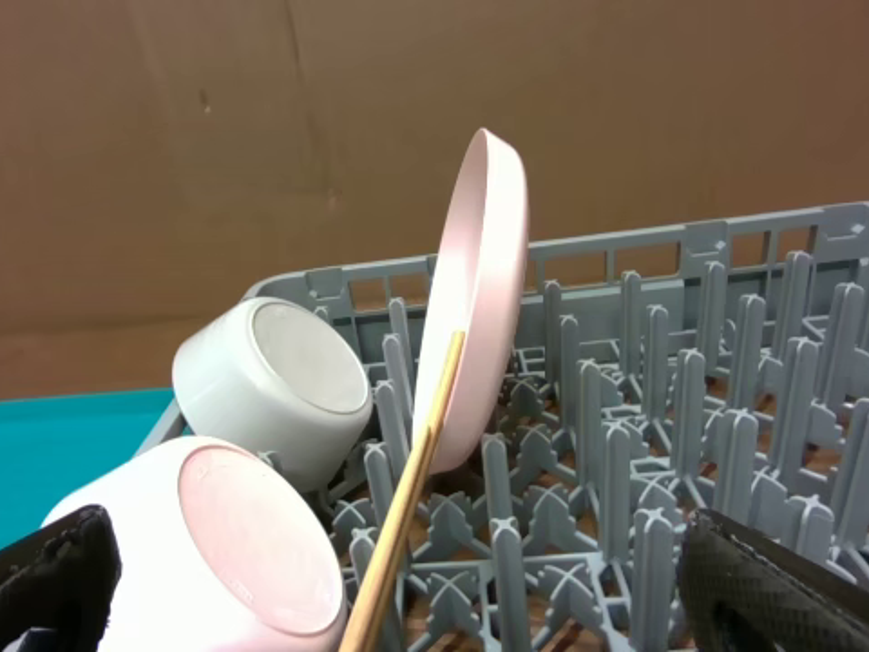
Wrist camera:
Operator: How far off are the gripper fingertips from the dish rack at (x=748, y=386)?
Robot: 32.7 cm
Operator: Left or right of the claw is the pale pink dish at (x=478, y=281)?
Robot: right
Operator: distance camera the chopstick at (x=373, y=598)
Robot: 20.0 cm
Operator: Along the gripper's forward direction, how far do the fingertips have left to the pale pink dish at (x=478, y=281)?
Robot: 14.3 cm
Operator: With depth held fixed, what translation aligns the gripper with the chopstick at (x=373, y=598)?
Robot: 0.8 cm left and 9.7 cm down
